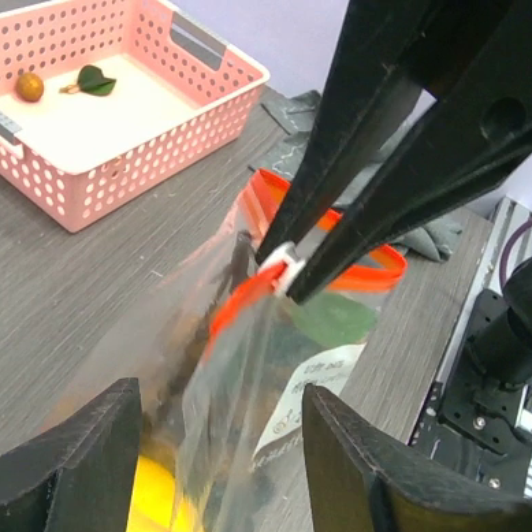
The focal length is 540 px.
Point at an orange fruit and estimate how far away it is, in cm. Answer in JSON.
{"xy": [30, 88], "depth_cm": 56.0}
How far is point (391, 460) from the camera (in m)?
0.09
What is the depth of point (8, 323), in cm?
42.3
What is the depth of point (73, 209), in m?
0.46
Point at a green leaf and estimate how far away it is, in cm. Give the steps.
Position in the image: (95, 82)
Edge pixels: (78, 75), (114, 87)
Span in pixels = √((114 − 78)² + (87 − 75)²) = 38 px
Physical span ≈ 4.2 cm
Distance from the camera = focal length × physical span ÷ span in pixels = 540 × 4.2 ÷ 38 = 59.7 cm
